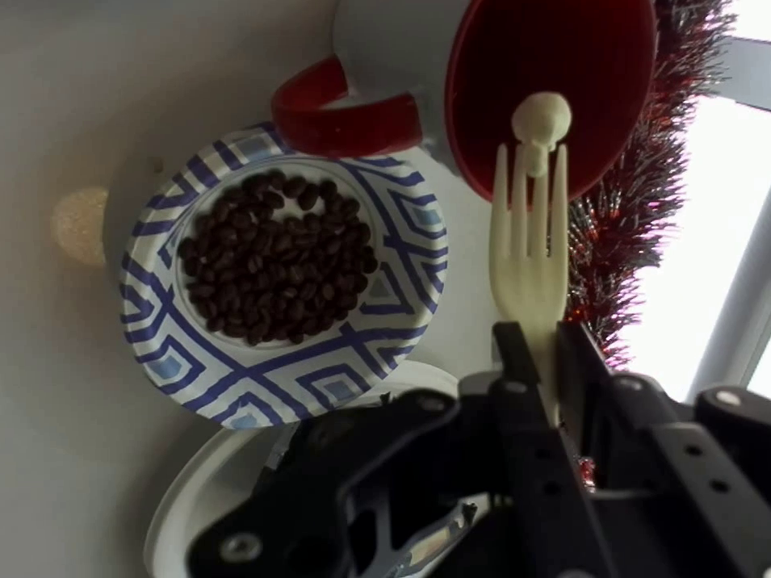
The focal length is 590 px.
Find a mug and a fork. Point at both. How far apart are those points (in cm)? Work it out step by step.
Mug: pixel (433, 70), depth ≈ 17.8 cm
Fork: pixel (525, 253), depth ≈ 17.2 cm
Difference in the image plane ≈ 6.2 cm
Depth difference = 17.8 - 17.2 = 0.6 cm
Distance = √(difference in the image plane² + depth difference²) = √(6.2² + 0.6²) = 6.2 cm
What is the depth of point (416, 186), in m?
0.27
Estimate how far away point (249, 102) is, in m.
0.25
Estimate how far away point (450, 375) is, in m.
0.37
